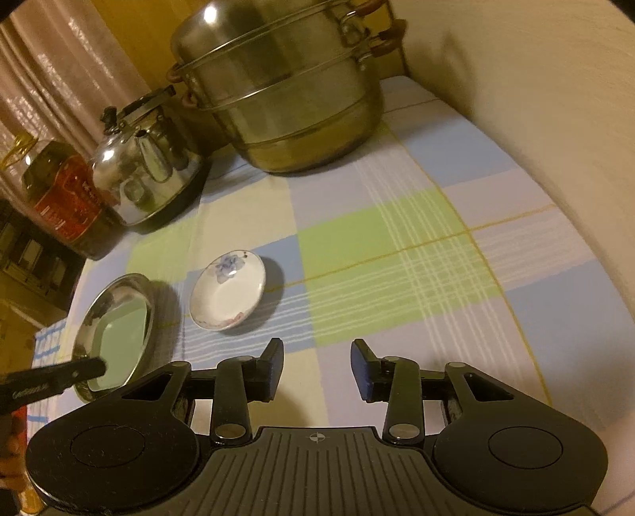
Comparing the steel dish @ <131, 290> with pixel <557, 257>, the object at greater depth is the steel dish @ <131, 290>.
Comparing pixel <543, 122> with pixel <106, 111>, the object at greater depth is pixel <106, 111>.
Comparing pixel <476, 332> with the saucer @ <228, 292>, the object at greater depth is the saucer @ <228, 292>.
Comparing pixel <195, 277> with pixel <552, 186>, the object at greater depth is pixel <195, 277>.
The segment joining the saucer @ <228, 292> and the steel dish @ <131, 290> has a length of 19 cm.
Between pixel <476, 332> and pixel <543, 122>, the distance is 24 cm.
